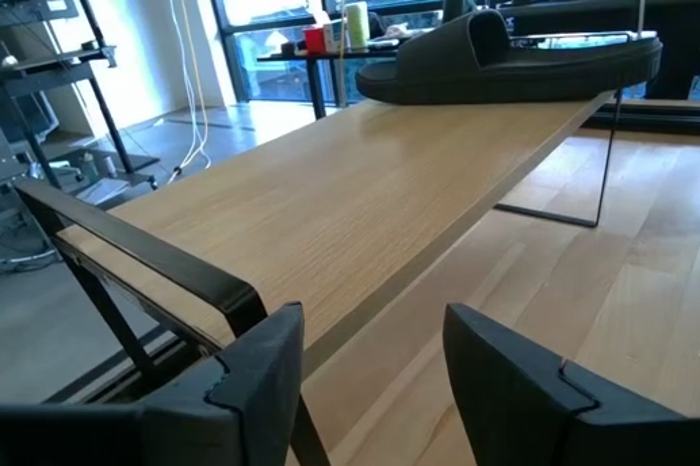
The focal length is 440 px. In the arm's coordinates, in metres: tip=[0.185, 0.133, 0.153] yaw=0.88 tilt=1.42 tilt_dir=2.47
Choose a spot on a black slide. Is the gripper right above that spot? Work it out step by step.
Black slide: pixel (458, 65)
Going straight down, the gripper lands: below the picture
Gap right in the picture ≈ 0.090 m
Gap up in the picture ≈ 0.293 m
Picture right, in the arm's axes = (cos(yaw), sin(yaw)) = (cos(0.88), sin(0.88)) = (0.637, 0.771)
Picture up, in the arm's axes = (-sin(yaw), cos(yaw)) = (-0.771, 0.637)
Move = gap right · picture right + gap up · picture up = 0.090 · (0.637, 0.771) + 0.293 · (-0.771, 0.637) = (-0.169, 0.256) m
New position = tip + move = (0.185, 0.133) + (-0.169, 0.256) = (0.016, 0.389) m
Distance to move = √((-0.169)² + 0.256²) = 0.307 m
Lined up (within 0.02 m)? 0.307 ≥ 0.02, so no
